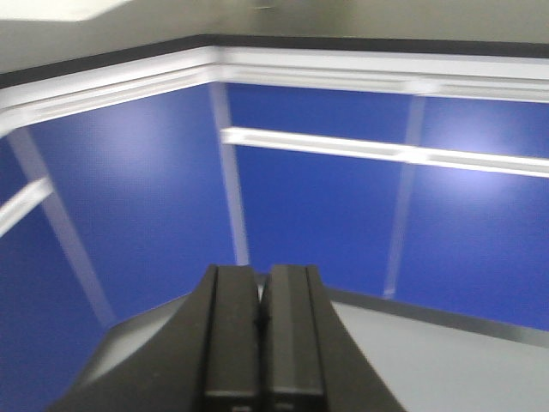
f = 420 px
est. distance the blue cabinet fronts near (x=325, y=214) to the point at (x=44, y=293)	614 millimetres
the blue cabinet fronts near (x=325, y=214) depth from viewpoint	981 millimetres
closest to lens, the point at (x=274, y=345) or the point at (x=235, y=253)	the point at (x=274, y=345)
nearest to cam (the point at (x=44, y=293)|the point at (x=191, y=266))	the point at (x=44, y=293)
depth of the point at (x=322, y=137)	852 millimetres
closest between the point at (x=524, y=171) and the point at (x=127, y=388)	the point at (x=127, y=388)
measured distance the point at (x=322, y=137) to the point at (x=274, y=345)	791 millimetres
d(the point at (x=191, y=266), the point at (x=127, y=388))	1057 millimetres
